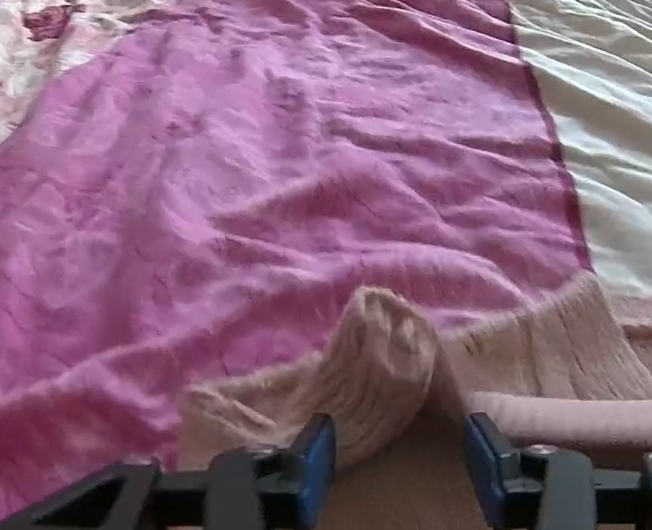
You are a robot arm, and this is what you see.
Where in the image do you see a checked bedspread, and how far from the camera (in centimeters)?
I can't tell, because I don't see any checked bedspread.
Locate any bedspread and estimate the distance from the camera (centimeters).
(240, 165), 34.2 centimeters
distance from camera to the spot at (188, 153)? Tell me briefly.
Estimated at 34.2 centimeters.
